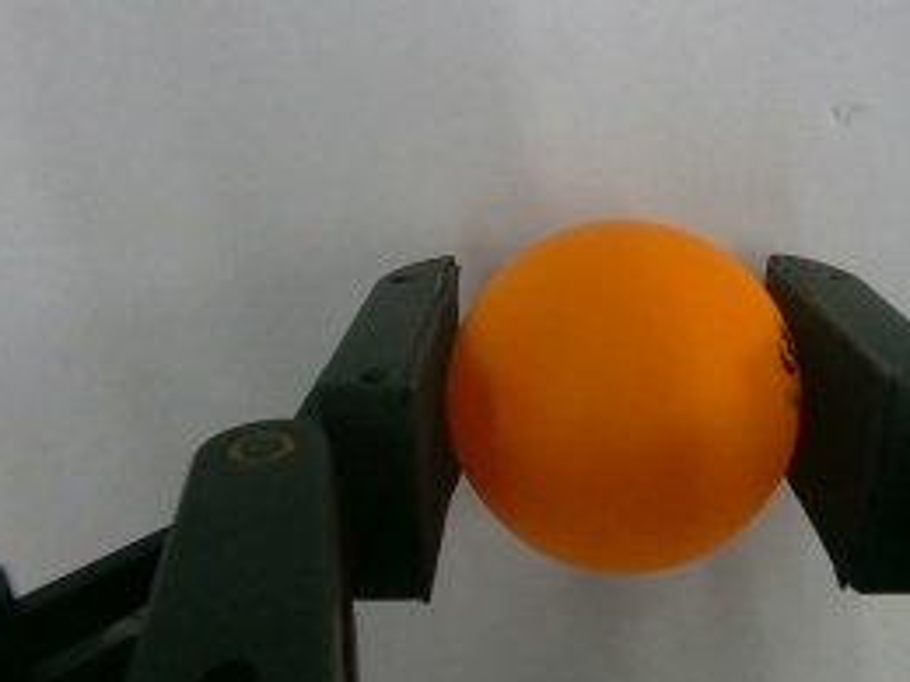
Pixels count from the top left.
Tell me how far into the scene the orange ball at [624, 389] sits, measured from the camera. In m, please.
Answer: approx. 0.077 m
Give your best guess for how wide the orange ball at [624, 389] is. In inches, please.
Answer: approx. 1.5 in
